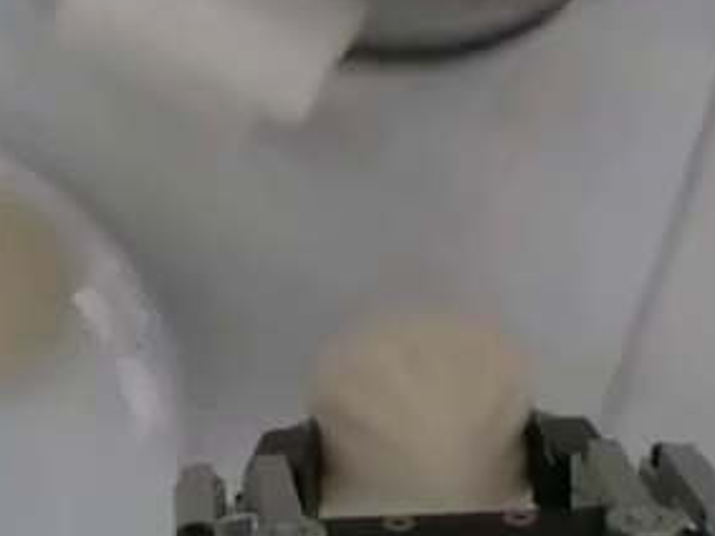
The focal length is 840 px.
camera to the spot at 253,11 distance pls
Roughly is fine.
about 26 centimetres

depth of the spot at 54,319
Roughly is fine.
about 41 centimetres

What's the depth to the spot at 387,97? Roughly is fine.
about 50 centimetres

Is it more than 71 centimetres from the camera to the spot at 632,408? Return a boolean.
false

